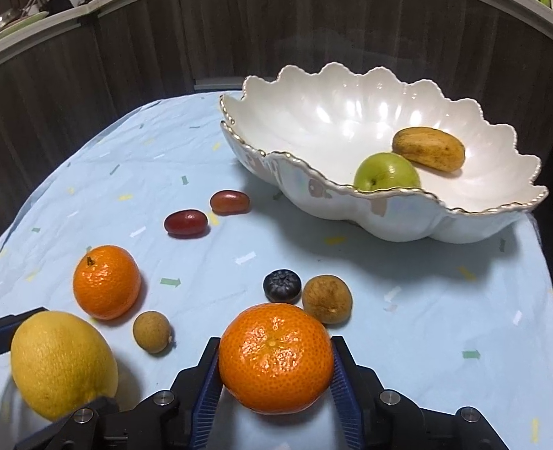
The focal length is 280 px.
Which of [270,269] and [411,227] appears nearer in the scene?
[411,227]

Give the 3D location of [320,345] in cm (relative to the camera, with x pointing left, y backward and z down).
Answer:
(-1.6, -9.3, 4.2)

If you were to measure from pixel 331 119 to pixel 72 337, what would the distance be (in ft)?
1.048

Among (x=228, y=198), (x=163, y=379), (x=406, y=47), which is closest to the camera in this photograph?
(x=163, y=379)

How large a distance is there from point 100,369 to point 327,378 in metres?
0.094

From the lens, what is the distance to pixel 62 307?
6.19 inches

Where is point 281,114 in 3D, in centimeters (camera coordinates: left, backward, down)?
(-0.6, -28.7, -11.9)

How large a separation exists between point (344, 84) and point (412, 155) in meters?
0.140

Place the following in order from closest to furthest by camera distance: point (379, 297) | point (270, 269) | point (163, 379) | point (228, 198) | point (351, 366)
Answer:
point (351, 366)
point (163, 379)
point (379, 297)
point (270, 269)
point (228, 198)

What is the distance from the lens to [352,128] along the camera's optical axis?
311 mm

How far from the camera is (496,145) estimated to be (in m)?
0.217

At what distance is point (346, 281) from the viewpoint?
0.168 m

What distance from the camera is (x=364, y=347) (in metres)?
0.136

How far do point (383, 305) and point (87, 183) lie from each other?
0.316 metres

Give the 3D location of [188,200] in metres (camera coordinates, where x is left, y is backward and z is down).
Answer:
(0.075, -0.234, -0.022)

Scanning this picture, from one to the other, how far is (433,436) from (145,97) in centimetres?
103.9

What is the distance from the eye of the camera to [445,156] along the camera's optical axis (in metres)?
0.225

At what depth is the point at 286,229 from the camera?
0.666 feet

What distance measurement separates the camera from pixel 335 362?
0.095m

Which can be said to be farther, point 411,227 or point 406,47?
point 406,47

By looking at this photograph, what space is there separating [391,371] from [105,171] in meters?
0.333

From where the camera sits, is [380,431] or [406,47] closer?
[380,431]

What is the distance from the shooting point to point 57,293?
0.166 meters
